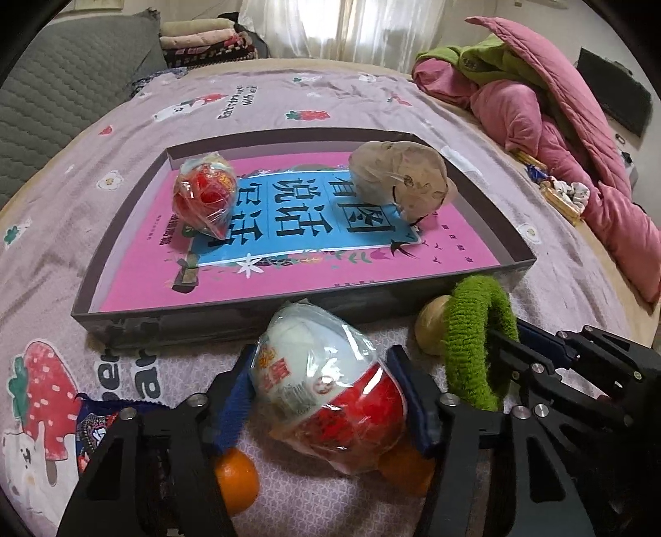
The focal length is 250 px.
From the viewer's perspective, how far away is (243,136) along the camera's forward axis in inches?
9.57

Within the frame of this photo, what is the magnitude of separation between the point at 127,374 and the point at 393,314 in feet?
0.524

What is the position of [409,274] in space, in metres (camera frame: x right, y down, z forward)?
(0.053, -0.005, 0.158)

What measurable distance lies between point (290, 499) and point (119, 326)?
0.122 meters

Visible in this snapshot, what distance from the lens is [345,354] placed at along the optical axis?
8.6 cm

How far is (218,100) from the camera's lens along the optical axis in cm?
39.8

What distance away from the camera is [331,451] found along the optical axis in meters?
0.074

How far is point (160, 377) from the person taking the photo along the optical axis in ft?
0.363

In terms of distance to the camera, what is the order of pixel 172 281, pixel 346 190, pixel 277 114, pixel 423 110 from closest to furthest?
pixel 172 281 < pixel 346 190 < pixel 277 114 < pixel 423 110

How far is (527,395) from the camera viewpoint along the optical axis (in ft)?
0.257

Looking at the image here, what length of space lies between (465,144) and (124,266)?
522 mm

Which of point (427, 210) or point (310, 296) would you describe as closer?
point (310, 296)

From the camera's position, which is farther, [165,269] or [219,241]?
[219,241]

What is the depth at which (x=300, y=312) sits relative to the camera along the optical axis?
10.1cm

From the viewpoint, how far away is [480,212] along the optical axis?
0.635 ft

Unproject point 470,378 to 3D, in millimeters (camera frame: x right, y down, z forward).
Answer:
(60, 39, 88)

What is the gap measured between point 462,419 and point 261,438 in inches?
3.53

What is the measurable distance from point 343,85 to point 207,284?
648 millimetres

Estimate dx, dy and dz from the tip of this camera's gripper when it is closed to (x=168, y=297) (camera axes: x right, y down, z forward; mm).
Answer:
(-98, -26, 6)

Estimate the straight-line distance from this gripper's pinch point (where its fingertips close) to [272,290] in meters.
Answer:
0.046

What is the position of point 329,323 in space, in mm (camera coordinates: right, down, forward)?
(1, 15, 96)

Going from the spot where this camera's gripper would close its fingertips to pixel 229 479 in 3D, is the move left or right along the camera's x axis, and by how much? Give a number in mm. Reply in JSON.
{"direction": "left", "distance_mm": 34}

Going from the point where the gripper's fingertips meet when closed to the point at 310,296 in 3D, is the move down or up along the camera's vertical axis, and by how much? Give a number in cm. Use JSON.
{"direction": "up", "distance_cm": 2.9}

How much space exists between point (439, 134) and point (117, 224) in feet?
1.601

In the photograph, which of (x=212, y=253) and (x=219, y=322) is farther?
(x=212, y=253)

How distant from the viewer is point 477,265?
167 mm

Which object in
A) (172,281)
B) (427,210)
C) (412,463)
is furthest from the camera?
(427,210)
